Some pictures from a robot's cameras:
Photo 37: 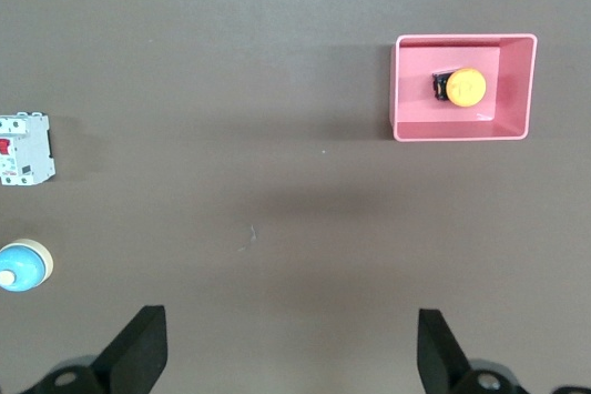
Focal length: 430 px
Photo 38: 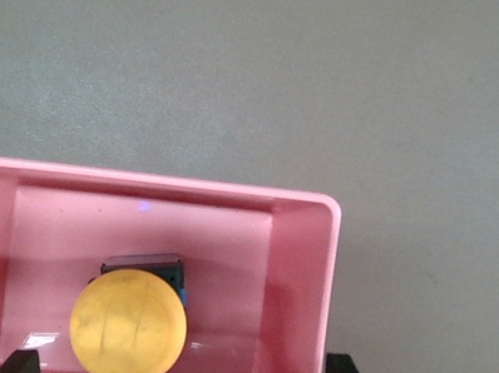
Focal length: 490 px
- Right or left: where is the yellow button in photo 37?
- right
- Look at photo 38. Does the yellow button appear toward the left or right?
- left
